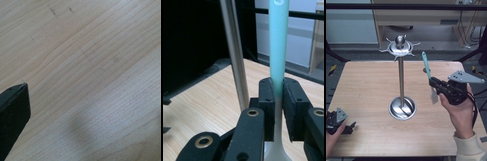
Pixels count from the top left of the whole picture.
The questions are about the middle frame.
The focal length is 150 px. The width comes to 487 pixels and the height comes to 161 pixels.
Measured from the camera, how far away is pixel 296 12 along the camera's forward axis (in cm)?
114.5

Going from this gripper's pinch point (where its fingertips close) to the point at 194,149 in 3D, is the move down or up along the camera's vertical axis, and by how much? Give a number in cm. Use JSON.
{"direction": "down", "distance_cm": 1.8}

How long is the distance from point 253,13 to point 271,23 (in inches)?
70.51

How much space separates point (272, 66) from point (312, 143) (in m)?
0.050

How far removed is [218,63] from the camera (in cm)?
205.2

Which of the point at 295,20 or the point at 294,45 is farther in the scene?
the point at 294,45

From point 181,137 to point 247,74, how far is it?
1.166 ft

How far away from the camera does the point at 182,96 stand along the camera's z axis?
60.3cm

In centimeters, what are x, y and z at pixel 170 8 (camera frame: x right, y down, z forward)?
(-62.5, -62.9, 136.6)

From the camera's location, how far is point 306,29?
1.393 m

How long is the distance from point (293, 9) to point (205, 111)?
1.354 m

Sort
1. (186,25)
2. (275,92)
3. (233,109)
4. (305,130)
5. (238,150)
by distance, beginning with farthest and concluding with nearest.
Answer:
(186,25), (233,109), (275,92), (305,130), (238,150)

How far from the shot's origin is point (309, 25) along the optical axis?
135.3 centimetres

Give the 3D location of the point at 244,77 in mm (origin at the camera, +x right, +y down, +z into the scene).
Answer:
(2, -5, 229)

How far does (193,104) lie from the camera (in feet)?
1.815

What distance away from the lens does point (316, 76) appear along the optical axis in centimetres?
156.5

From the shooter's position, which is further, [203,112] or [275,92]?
[203,112]

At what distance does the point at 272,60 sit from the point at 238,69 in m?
0.128

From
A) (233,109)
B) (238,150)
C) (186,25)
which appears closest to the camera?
(238,150)

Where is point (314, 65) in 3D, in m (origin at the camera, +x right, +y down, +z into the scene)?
(0.838, -0.179, 1.628)

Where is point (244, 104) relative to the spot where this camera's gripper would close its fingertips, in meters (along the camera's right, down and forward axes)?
(-0.023, 0.035, 0.147)

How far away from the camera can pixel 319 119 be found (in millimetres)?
61

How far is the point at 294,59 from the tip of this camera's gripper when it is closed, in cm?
170.3

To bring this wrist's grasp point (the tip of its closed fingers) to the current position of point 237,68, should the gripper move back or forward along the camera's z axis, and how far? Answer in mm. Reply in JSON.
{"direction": "forward", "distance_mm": 105}

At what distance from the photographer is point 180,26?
147.6 centimetres

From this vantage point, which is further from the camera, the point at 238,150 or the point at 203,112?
the point at 203,112

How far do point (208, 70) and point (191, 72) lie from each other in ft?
0.748
